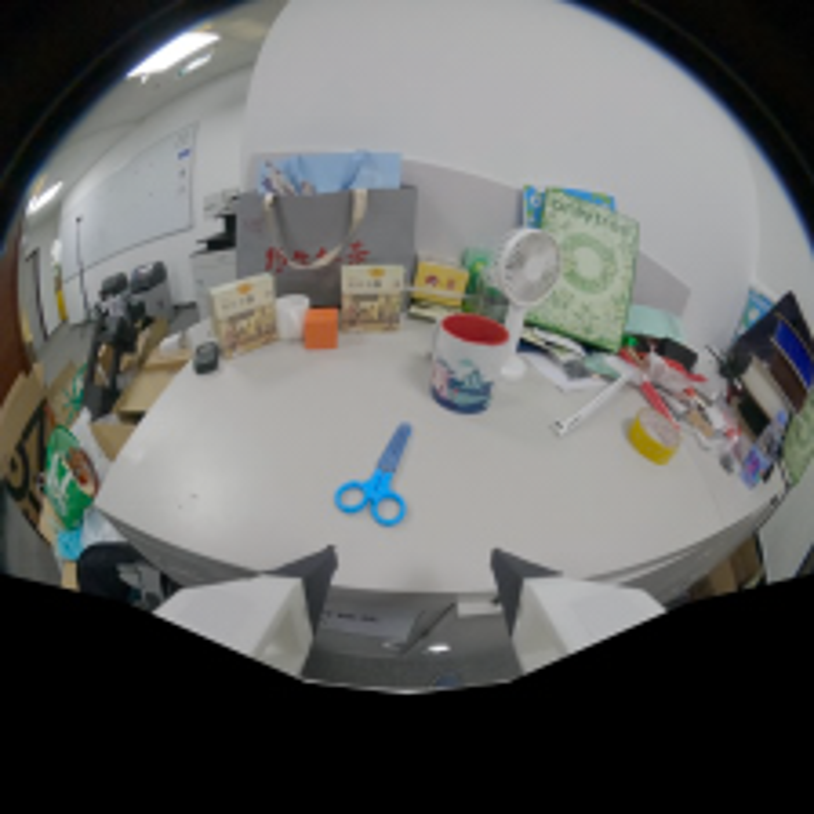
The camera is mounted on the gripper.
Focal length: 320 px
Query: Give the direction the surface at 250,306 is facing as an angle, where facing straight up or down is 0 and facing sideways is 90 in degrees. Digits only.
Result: 89
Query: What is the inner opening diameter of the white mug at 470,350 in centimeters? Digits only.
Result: 7.7
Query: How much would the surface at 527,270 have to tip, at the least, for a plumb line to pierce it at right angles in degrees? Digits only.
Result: 90
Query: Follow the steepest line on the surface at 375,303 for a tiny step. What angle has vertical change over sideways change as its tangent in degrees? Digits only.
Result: 89
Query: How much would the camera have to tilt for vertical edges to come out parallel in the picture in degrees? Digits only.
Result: 39
